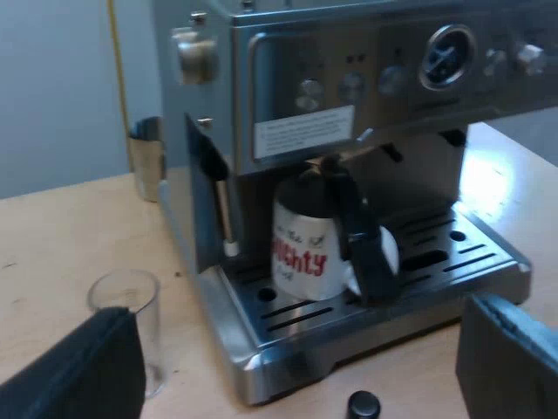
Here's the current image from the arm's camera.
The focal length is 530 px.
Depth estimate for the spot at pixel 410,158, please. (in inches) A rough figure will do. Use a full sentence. The z-distance from the camera to the spot at pixel 410,158 is 22 inches.
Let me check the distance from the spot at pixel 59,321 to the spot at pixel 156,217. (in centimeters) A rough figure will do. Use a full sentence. The vector from the spot at pixel 59,321 to the spot at pixel 156,217 has a length of 18 centimeters.
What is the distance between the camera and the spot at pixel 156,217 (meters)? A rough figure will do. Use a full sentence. The range from the camera to the spot at pixel 156,217 is 0.67 meters.
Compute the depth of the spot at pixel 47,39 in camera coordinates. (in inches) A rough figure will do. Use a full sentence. The distance between the lens and the spot at pixel 47,39 is 30 inches.
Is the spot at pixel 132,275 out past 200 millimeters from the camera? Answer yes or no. Yes
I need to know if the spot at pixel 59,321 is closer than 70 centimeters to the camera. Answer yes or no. Yes
